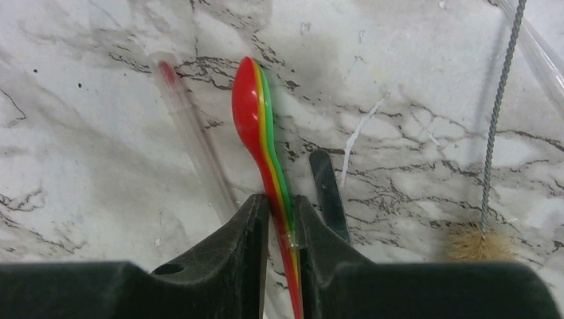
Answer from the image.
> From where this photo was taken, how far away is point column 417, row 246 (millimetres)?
152
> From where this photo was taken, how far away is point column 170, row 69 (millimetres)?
136
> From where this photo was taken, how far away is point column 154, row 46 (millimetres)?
134
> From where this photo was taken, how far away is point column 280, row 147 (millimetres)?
143
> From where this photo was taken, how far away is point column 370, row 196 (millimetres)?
146
